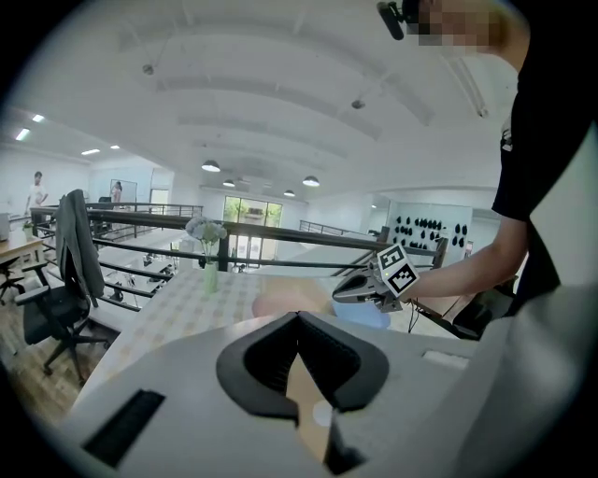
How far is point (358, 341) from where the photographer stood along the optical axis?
0.198 feet

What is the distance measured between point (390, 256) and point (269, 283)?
595 millimetres

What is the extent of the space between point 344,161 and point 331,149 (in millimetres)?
656

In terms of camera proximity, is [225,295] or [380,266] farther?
[225,295]

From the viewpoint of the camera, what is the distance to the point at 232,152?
4066mm

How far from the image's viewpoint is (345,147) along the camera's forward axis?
3.488 metres

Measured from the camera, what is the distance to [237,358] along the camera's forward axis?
4.7 centimetres

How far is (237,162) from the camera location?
4545 millimetres

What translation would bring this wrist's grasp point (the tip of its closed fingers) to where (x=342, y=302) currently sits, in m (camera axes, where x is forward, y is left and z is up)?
(0.216, -0.100, -0.098)

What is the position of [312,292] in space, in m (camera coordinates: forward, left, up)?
(0.702, -0.070, -0.267)

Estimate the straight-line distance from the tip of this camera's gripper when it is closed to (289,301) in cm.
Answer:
52.7

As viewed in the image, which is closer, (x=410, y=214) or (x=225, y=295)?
(x=225, y=295)

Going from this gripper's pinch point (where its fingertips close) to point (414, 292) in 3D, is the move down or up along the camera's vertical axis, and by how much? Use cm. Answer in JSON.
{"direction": "down", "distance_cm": 7.0}

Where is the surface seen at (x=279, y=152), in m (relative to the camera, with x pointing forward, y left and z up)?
(4.065, 0.605, 2.821)

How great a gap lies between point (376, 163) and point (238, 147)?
4116 millimetres

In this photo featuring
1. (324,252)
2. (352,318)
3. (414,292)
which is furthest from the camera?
(324,252)

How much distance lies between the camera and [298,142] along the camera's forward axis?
3577 millimetres

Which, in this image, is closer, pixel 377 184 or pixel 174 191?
pixel 377 184

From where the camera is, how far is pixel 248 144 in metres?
3.715

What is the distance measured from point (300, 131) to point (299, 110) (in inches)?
25.65

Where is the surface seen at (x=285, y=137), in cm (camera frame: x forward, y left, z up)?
(343.1, 37.3, 288.8)

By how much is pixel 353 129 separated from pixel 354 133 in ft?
0.391

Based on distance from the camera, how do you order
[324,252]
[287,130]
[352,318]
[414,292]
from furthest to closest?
[287,130], [324,252], [352,318], [414,292]

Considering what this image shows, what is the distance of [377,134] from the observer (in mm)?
2679

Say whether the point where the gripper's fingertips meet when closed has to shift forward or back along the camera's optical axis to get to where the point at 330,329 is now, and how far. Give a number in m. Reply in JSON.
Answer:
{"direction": "back", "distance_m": 0.034}

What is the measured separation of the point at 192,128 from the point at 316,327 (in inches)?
204.64

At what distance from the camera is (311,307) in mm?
570
